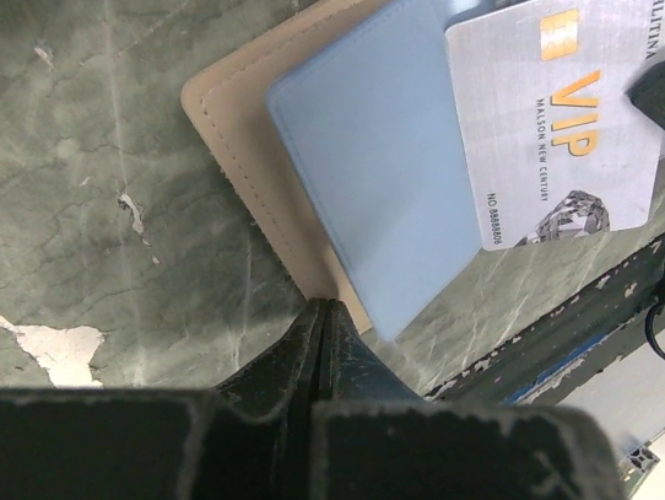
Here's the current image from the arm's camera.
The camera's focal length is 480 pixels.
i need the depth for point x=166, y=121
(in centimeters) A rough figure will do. approximately 10 centimeters
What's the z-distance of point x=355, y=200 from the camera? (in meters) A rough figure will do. approximately 0.12 meters
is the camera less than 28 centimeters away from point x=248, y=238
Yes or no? yes
